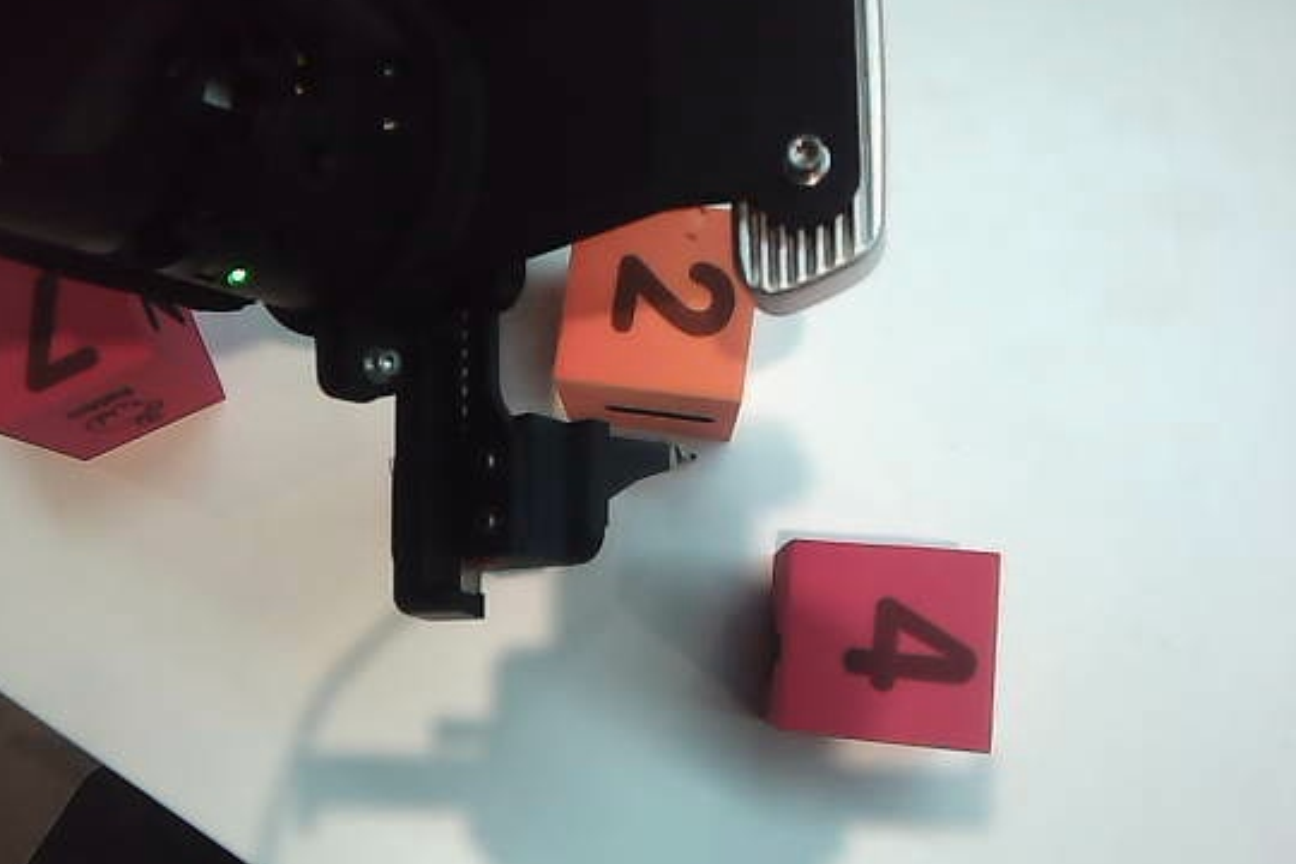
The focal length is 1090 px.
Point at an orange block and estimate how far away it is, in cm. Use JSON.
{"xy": [658, 306], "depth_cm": 28.6}
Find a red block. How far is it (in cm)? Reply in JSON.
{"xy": [82, 366], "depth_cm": 30.2}
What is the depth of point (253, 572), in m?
0.343
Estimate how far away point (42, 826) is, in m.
1.122
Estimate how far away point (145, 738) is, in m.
0.342
